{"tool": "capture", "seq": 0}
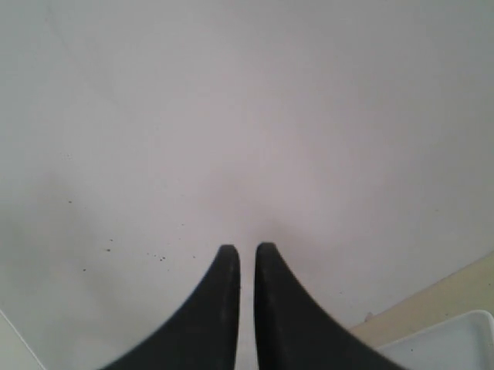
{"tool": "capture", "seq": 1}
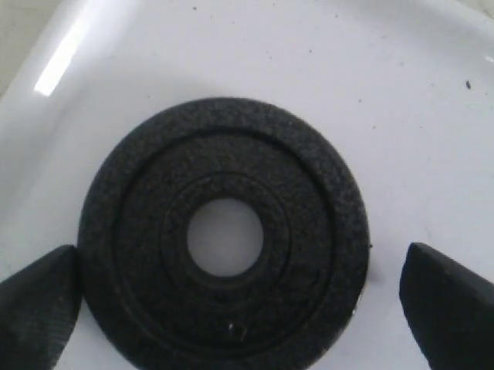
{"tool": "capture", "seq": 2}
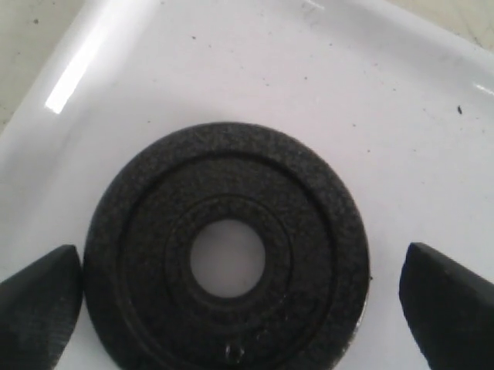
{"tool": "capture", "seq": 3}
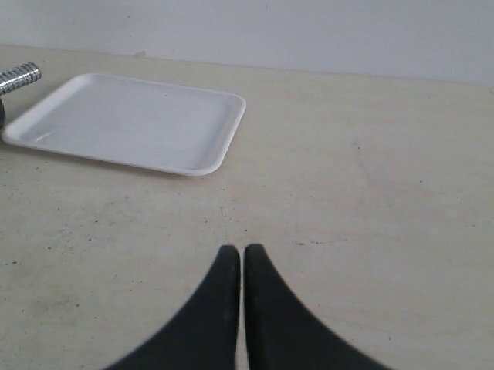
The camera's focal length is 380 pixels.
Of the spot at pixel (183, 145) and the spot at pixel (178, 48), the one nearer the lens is the spot at pixel (183, 145).
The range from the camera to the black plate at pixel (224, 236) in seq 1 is 127 millimeters.
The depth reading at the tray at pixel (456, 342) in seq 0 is 492 millimeters.
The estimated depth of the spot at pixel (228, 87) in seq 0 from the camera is 684 millimeters.
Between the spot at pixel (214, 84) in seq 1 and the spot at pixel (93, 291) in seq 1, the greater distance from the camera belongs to the spot at pixel (214, 84) in seq 1.
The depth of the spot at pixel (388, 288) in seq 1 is 134 millimeters.
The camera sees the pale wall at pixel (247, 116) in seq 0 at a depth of 685 millimeters.
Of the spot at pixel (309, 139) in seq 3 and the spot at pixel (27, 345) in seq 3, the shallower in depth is the spot at pixel (27, 345) in seq 3.
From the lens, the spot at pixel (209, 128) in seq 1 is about 118 millimeters away.
